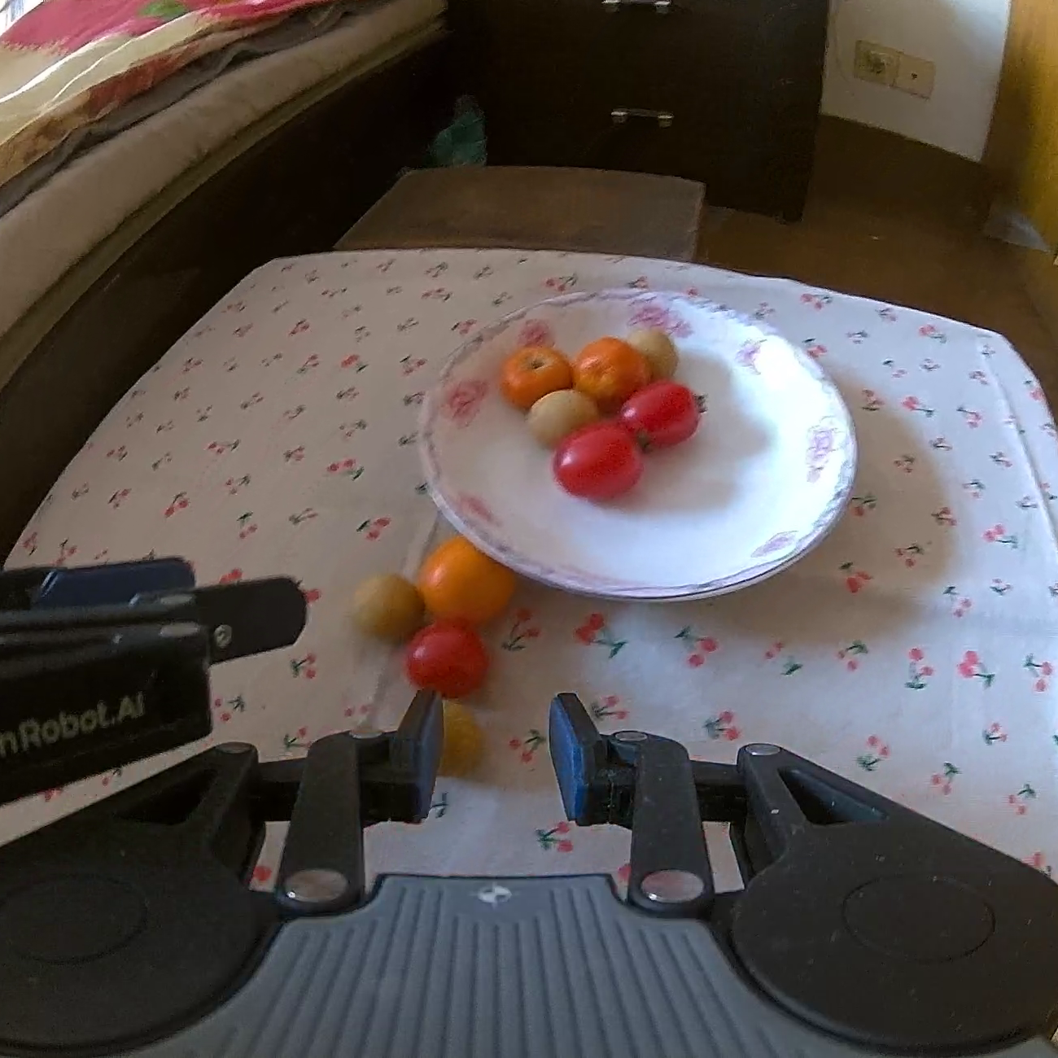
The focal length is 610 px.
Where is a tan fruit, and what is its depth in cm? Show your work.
Location: (388, 605)
Edges: (363, 634), (414, 583)
Apparent span = sqrt((414 - 363)^2 + (634 - 583)^2) = 72 px
Actual span: about 2.7 cm
Distance from the camera = focal length * actual span / apparent span = 610 * 2.7 / 72 = 22.9 cm
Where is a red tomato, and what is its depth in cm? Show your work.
Location: (448, 657)
Edges: (407, 644), (487, 673)
Apparent span = sqrt((487 - 407)^2 + (673 - 644)^2) = 85 px
Actual span: about 2.9 cm
Distance from the camera = focal length * actual span / apparent span = 610 * 2.9 / 85 = 20.8 cm
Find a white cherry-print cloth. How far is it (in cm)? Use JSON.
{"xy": [854, 692], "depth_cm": 19.3}
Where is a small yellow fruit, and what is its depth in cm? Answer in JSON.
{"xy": [464, 739], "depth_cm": 19.7}
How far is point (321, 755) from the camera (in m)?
0.086
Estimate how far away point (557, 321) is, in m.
0.291
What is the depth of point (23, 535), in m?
0.290
